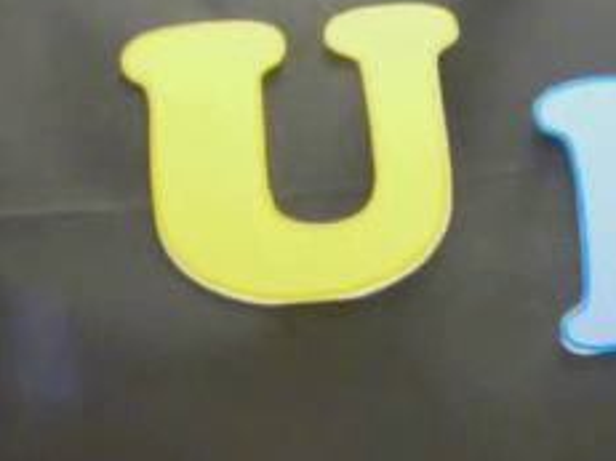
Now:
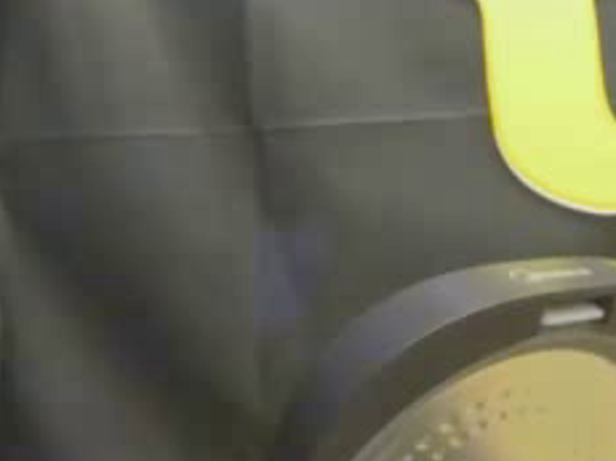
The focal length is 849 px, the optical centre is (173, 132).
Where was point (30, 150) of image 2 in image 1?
out of view
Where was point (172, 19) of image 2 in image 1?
out of view
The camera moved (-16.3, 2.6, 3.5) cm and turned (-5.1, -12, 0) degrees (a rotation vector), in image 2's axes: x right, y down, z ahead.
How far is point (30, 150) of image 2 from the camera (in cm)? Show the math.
In image 1: out of view, so can't triangulate
Depth by eye ≈ 98.5 cm
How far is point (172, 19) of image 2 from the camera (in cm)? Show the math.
In image 1: out of view, so can't triangulate
Depth by eye ≈ 96.8 cm
